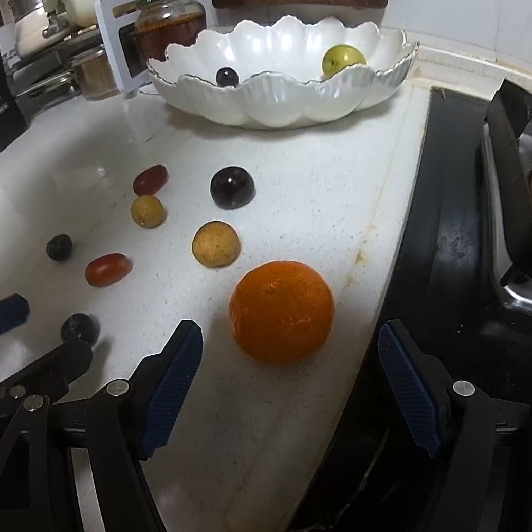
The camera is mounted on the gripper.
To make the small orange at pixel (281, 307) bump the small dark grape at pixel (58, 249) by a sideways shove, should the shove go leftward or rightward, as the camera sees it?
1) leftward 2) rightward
1
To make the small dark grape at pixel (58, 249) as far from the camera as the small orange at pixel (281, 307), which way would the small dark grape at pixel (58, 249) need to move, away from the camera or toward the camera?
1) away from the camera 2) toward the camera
2
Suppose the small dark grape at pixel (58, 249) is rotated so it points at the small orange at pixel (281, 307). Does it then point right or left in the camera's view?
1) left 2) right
2
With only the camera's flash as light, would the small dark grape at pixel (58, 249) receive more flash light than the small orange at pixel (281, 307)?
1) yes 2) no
2
